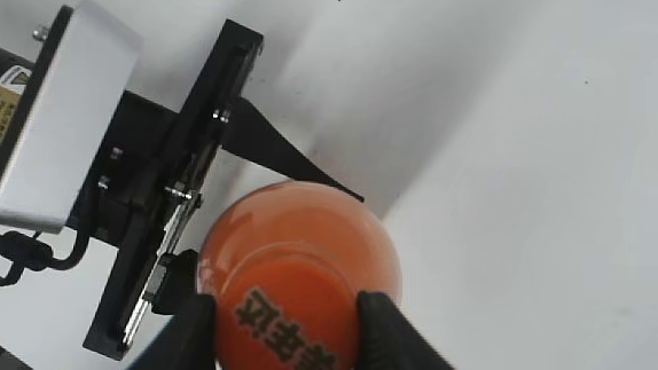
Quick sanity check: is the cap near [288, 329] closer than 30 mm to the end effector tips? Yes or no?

yes

